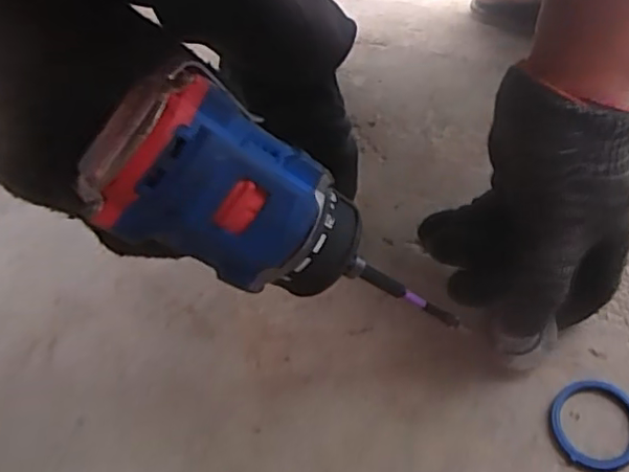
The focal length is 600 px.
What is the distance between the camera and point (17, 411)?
0.371 meters

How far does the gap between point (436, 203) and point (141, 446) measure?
0.762 feet

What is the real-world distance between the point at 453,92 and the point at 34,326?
1.146 ft

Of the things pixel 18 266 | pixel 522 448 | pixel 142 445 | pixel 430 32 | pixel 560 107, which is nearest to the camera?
pixel 560 107

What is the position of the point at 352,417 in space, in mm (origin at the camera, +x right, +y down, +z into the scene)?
(22, 97, 331)

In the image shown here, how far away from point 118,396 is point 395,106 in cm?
29.2

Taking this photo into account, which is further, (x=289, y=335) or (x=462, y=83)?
(x=462, y=83)

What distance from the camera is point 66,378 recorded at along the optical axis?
379mm

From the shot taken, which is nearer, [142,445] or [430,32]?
[142,445]

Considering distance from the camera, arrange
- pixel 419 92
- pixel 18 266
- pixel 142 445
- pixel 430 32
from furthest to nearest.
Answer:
pixel 430 32 > pixel 419 92 > pixel 18 266 > pixel 142 445

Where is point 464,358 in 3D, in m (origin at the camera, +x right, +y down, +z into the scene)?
(0.086, 0.070, 0.338)

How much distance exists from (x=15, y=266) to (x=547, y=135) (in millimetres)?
357

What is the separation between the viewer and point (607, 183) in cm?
26.2

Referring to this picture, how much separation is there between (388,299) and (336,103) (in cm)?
15.4

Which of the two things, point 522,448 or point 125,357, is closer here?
point 522,448

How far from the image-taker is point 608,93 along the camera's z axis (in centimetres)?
25.2

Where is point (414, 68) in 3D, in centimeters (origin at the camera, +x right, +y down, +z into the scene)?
(9.2, -15.3, 52.9)

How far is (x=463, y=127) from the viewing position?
46.6 cm

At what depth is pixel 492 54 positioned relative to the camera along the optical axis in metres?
0.532

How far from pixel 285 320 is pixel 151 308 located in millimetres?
87

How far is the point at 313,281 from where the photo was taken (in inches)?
9.83

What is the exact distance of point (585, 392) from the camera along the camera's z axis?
0.310m

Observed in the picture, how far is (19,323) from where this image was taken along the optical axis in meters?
0.413
